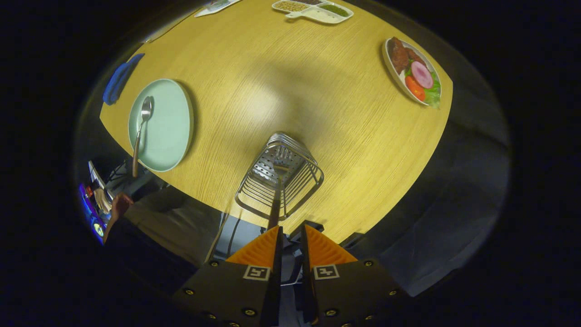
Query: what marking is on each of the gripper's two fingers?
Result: each one has a square black and white tag printed on it.
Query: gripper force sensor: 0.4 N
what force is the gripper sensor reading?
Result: 0.4 N
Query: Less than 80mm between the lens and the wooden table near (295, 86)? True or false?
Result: false
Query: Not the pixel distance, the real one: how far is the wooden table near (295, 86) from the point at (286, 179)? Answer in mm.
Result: roughly 175mm
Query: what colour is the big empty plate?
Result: pale mint green
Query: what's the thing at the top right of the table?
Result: a bowl of colourful food
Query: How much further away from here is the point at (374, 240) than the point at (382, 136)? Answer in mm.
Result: roughly 124mm
